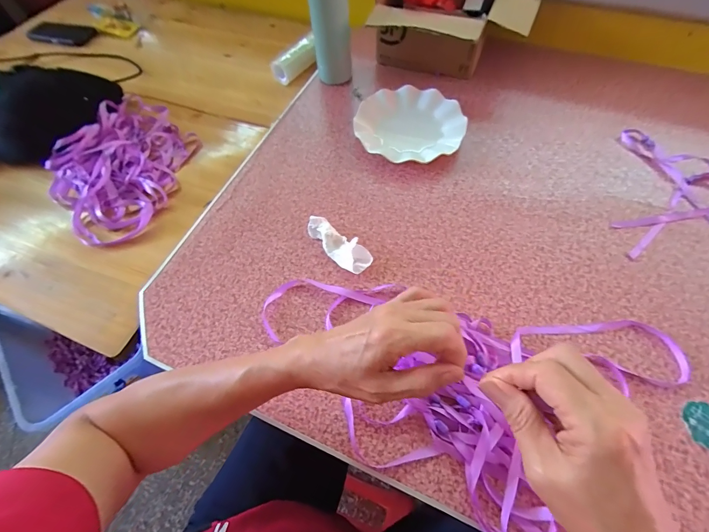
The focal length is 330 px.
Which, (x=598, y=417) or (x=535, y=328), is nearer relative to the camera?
(x=598, y=417)

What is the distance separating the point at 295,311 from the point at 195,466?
860 millimetres

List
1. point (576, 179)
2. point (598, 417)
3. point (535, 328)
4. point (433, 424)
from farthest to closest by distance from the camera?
point (576, 179) > point (535, 328) > point (433, 424) > point (598, 417)

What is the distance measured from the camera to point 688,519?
0.31 m

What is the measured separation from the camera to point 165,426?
11.57 inches

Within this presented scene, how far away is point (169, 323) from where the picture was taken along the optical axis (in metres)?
0.42

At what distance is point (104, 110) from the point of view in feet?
1.85

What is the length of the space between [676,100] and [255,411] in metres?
0.85

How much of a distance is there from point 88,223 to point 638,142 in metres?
0.89

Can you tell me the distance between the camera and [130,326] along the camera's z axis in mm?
462

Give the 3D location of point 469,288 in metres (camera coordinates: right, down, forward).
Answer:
(0.150, 0.029, 0.430)

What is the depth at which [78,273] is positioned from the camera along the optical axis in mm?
462

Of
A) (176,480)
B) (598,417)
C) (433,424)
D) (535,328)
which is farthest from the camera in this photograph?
(176,480)

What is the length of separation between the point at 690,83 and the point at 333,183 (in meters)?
0.69

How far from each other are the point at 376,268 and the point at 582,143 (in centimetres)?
41.4

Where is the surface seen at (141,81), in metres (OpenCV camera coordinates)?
(-0.428, -0.371, 0.663)

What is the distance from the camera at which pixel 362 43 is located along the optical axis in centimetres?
71.8

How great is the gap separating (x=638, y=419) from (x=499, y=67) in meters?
0.69

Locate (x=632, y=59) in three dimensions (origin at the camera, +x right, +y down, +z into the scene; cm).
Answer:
(54.9, -40.7, 65.2)

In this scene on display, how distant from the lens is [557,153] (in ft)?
1.76

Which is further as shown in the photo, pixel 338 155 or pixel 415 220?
pixel 338 155

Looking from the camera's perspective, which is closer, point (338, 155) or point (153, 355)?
point (153, 355)

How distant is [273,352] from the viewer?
0.29 metres
